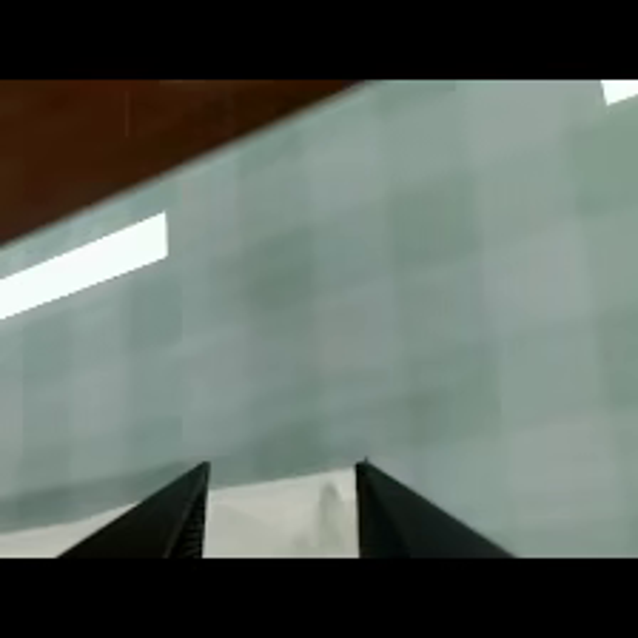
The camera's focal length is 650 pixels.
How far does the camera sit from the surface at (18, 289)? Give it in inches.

Somewhere near 15.7in.

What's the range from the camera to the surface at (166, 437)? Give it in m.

Roughly 0.328m.

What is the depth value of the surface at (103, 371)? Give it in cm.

Roughly 35.4cm.

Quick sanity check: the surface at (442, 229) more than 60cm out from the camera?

No.

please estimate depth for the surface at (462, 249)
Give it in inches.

Depth: 10.8in.

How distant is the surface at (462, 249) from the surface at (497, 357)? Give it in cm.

Estimated: 4.8cm.

